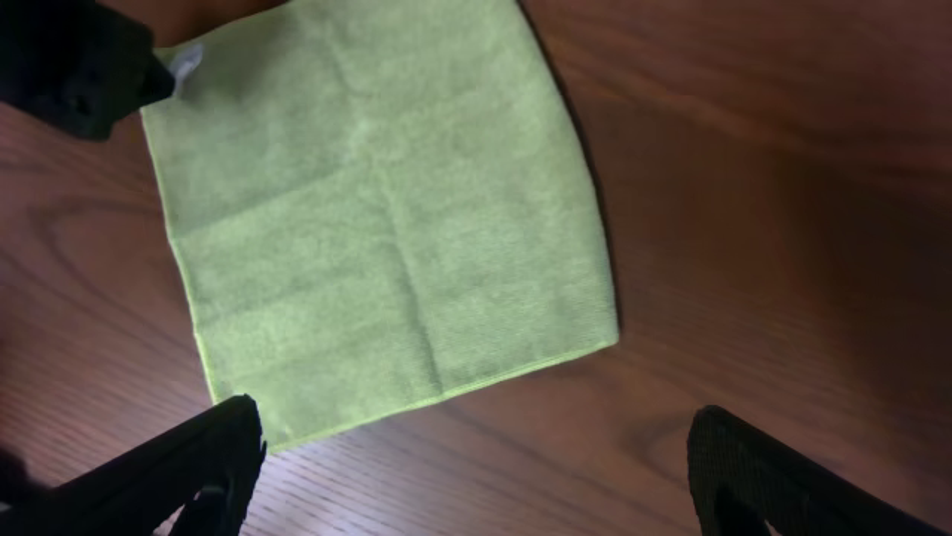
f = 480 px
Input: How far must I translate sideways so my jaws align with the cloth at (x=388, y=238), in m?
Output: left by 0.058 m
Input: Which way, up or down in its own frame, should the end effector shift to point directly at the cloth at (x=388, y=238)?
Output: down
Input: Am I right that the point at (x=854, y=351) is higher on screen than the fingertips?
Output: yes
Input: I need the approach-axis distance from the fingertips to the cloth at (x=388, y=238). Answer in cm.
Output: 23.5 cm
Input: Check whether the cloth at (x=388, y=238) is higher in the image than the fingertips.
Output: yes
